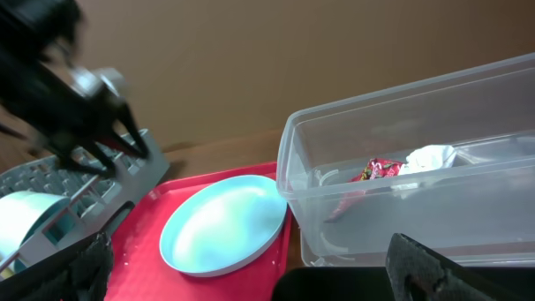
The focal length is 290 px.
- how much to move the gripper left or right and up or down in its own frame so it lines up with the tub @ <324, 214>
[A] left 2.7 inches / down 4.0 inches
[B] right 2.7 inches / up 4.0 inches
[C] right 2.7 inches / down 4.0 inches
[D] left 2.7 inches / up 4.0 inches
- [C] right 2.7 inches / down 4.0 inches
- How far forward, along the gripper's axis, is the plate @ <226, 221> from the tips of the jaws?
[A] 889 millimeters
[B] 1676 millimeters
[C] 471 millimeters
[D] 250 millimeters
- [D] 250 millimeters
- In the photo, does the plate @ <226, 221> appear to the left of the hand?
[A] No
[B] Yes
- [B] Yes
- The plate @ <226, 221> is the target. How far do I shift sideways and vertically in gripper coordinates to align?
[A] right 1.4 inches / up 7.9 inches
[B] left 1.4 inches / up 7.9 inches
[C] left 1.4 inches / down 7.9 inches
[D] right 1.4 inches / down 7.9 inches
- [C] left 1.4 inches / down 7.9 inches
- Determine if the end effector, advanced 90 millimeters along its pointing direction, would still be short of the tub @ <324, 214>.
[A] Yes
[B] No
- [A] Yes
